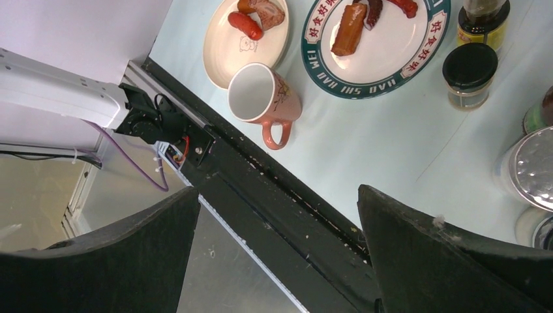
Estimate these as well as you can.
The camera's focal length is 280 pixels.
Input: If the photo were flipped vertically, which side would the dark-lidded jar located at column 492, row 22 be on, right or left? Format: JSON
Output: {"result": "right"}
Input: Which way should a virtual pan shift the view, right or left, so that the dark-lidded jar drifts toward the edge? Format: JSON
Output: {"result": "left"}
